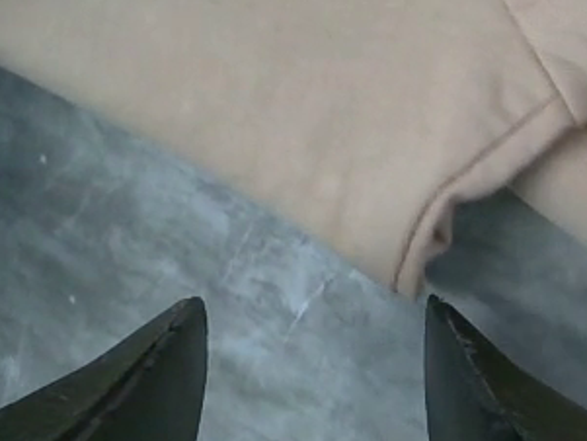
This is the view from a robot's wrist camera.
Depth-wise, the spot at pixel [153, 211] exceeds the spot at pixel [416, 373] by 3.9 cm.
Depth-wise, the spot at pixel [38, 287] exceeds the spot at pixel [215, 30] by 9.3 cm.
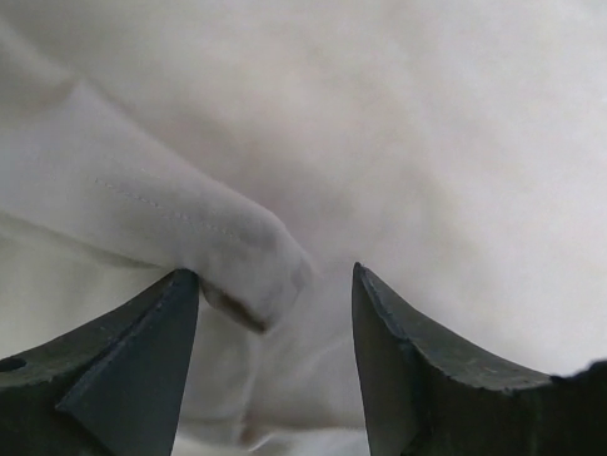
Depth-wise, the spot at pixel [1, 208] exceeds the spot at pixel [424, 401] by 6.9 cm.
